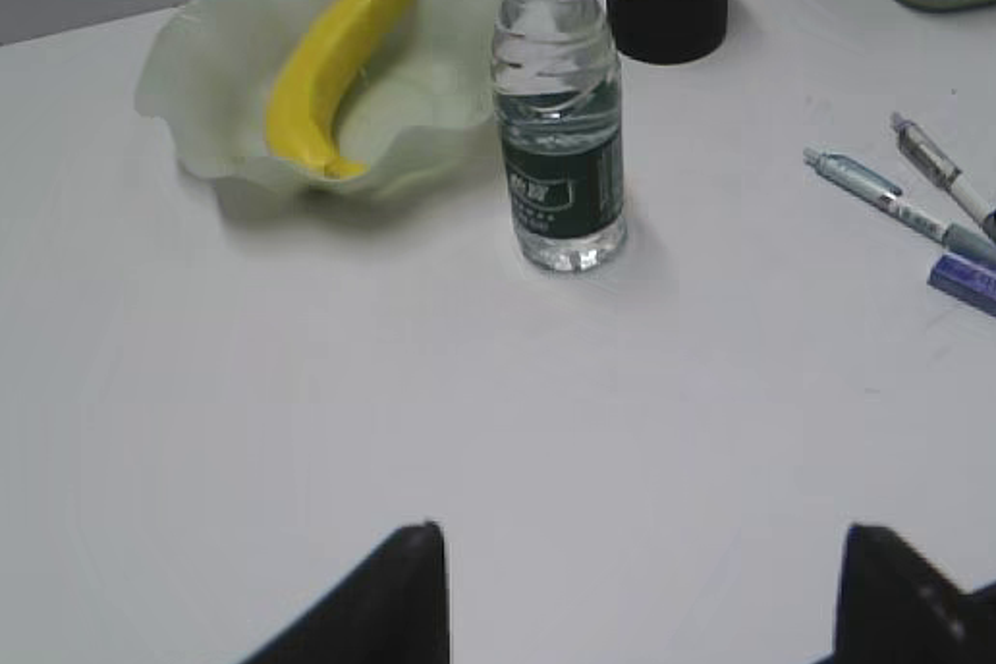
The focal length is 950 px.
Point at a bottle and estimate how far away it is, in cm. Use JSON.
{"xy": [554, 55], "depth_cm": 39.6}
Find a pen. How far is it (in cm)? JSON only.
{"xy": [838, 168], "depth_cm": 51.9}
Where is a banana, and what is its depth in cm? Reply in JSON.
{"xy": [344, 35], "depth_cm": 55.7}
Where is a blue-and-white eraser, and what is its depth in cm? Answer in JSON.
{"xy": [968, 280], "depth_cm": 46.2}
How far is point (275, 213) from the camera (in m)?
0.522
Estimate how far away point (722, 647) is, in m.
0.364
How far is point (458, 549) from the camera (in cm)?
39.3
